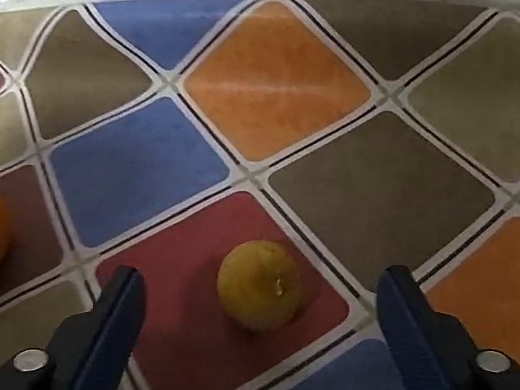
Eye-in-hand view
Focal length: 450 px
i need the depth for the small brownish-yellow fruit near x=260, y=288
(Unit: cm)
About 12.4 centimeters.

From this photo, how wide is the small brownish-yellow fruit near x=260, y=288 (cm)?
The small brownish-yellow fruit near x=260, y=288: about 2.5 centimeters.

